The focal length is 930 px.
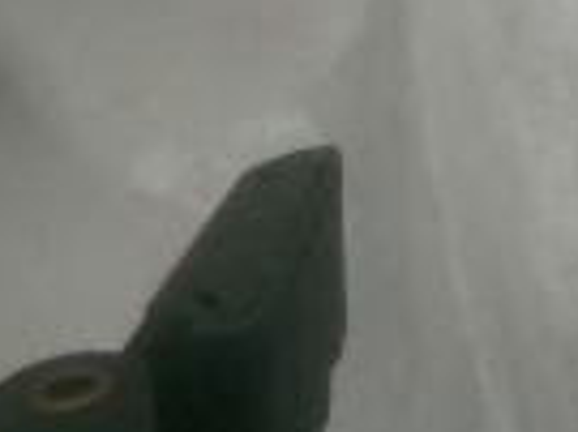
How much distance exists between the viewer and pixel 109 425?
0.216ft

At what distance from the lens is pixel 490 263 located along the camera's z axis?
6.12 inches

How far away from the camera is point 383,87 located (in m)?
0.17

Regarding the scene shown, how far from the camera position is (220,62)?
18.3cm

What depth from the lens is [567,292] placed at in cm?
15.1

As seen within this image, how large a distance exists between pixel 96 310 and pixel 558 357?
78 millimetres

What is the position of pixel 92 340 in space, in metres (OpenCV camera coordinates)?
(-0.031, 0.020, 0.165)

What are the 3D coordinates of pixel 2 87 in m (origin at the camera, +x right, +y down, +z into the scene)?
(-0.053, -0.025, 0.189)

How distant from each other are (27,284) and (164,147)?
3.3 cm

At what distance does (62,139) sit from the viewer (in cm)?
18.2

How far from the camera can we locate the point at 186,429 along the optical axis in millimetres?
73

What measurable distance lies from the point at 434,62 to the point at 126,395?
0.390ft

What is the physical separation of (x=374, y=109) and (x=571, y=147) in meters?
0.04

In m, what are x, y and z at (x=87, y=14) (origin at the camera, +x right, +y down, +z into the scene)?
(-0.038, -0.040, 0.193)

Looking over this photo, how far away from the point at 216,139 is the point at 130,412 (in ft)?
0.37

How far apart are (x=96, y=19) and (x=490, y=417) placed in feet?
0.36

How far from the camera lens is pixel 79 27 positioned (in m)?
0.19

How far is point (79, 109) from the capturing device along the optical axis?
0.18 meters
